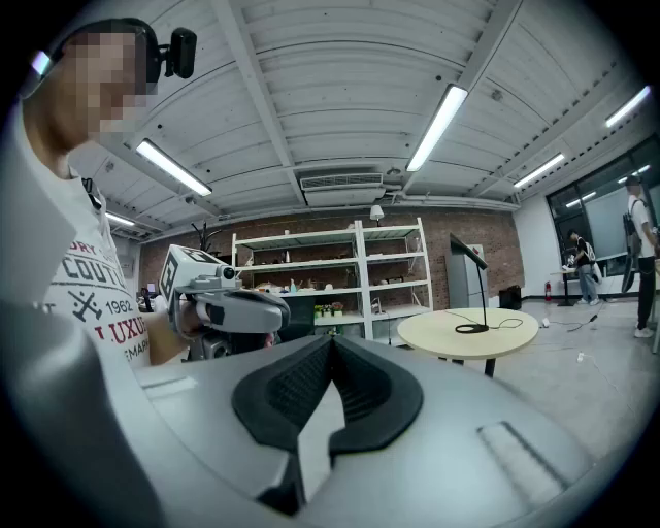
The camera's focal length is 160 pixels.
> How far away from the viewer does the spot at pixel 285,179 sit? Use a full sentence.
The camera sees the spot at pixel 285,179 at a depth of 2.407 metres.
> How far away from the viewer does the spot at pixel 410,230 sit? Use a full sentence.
The camera sees the spot at pixel 410,230 at a depth of 2.334 metres.
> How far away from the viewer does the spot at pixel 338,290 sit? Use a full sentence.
The camera sees the spot at pixel 338,290 at a depth of 2.085 metres.
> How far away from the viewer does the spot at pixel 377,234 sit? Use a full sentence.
The camera sees the spot at pixel 377,234 at a depth of 2.485 metres.
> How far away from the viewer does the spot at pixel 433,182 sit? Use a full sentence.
The camera sees the spot at pixel 433,182 at a depth of 2.562 metres.
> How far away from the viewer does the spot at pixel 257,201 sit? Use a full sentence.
The camera sees the spot at pixel 257,201 at a depth of 2.930 metres.
